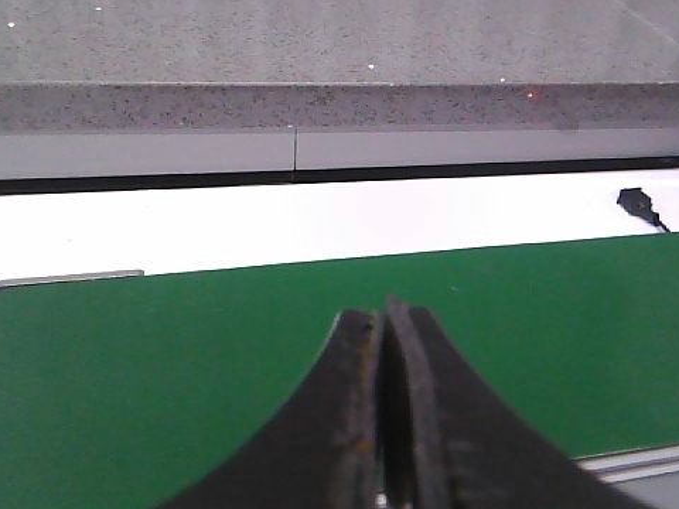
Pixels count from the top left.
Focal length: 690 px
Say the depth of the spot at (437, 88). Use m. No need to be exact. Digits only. 0.55
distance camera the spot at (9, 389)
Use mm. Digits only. 337
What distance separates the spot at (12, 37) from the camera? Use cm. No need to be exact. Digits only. 58
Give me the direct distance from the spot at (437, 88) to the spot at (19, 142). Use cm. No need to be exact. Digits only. 33
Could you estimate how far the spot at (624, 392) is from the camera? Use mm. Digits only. 344
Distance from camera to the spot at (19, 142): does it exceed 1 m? no
